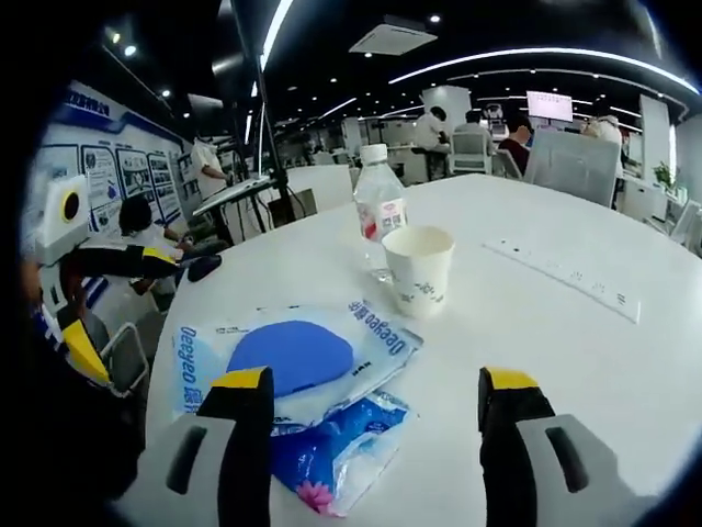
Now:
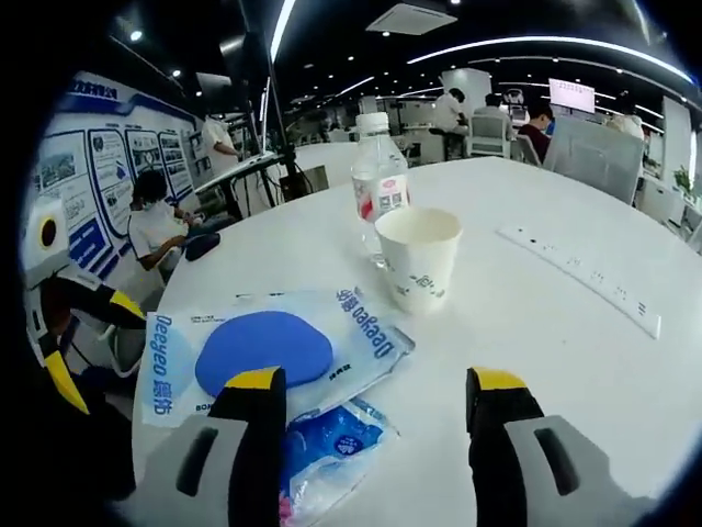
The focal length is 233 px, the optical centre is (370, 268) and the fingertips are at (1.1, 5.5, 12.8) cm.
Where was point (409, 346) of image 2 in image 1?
[419, 342]
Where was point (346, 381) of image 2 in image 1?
[367, 376]
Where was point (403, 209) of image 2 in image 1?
[402, 228]
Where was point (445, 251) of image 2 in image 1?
[442, 262]
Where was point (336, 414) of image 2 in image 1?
[361, 404]
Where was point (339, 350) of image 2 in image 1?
[359, 351]
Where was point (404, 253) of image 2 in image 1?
[408, 264]
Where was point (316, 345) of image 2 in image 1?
[338, 347]
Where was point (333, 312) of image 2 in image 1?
[348, 320]
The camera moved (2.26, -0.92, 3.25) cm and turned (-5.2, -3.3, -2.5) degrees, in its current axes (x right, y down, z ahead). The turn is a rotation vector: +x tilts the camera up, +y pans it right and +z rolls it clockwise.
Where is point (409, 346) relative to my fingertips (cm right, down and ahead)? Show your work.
In image 1: (419, 342)
Lens distortion: small
Without the rotation = (419, 342) rotated by (5.2, 3.3, 2.5) degrees = (429, 322)
Disparity in y = 322 − 346 = -24 px
Pixels from centre = 322 − 268 = 54 px
Depth = (focal length × move down − pixels from centre × move ahead) ÷ disparity = (233 × (-0.92) − 54 × 3.25) ÷ (-24) = (-214.36 − 175.5) ÷ (-24) = -389.86 ÷ (-24) = 16.2 cm
Right of the camera ≈ 2.9 cm
Down from the camera ≈ 5.7 cm
From the fingertips = (right, down, depth) − fingertips = (2.9, 5.7, 16.2) − (1.1, 5.5, 12.8) = (1.8, 0.2, 3.4) cm
Between the fingers? no
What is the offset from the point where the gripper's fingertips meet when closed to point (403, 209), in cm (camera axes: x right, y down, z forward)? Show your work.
In image 1: (402, 228)
Lens distortion: small
Without the rotation = (402, 228) rotated by (5.2, 3.3, 2.5) degrees = (419, 207)
Disparity in x = 419 − 403 = 16 px
Pixels from centre = 419 − 370 = 49 px
Depth = (focal length × move right − pixels from centre × move ahead) ÷ disparity = (233 × 2.26 − 49 × 3.25) ÷ 16 = (526.58 − 159.25) ÷ 16 = 367.33 ÷ 16 = 23.0 cm
Right of the camera ≈ 3.3 cm
Down from the camera ≈ -6.0 cm
From the fingertips = (right, down, depth) − fingertips = (3.3, -6.0, 23.0) − (1.1, 5.5, 12.8) = (2.2, -11.5, 10.2) cm
Between the fingers? no
